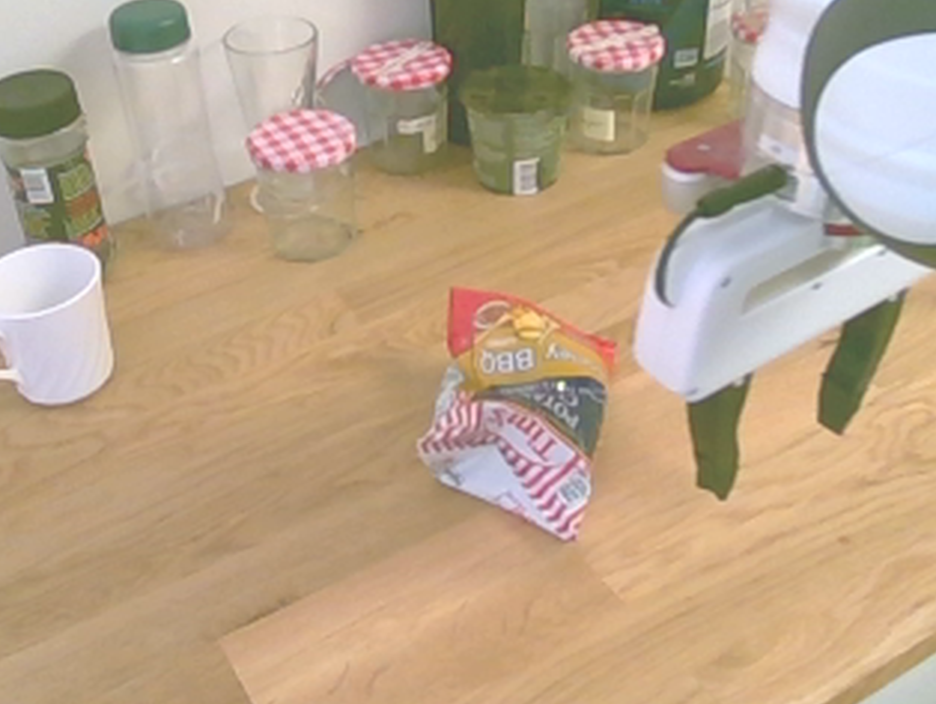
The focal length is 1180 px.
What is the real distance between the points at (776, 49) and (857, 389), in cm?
22.3
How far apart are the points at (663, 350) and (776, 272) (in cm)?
5.9
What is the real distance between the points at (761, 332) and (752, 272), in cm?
4.0
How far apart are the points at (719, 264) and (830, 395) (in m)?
0.198
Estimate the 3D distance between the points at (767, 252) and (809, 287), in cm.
4.6
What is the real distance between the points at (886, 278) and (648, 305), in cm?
13.1
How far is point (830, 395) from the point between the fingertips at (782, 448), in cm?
4.2
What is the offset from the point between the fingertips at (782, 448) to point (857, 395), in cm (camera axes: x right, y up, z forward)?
3.7, 2.9, -0.6
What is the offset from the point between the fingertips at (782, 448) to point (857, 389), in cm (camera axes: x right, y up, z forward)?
3.7, 3.2, -0.8
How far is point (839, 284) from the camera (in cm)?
54.4
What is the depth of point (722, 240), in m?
0.496
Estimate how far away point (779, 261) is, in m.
0.507
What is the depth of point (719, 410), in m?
0.571
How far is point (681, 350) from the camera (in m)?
0.512
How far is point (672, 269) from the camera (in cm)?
49.4
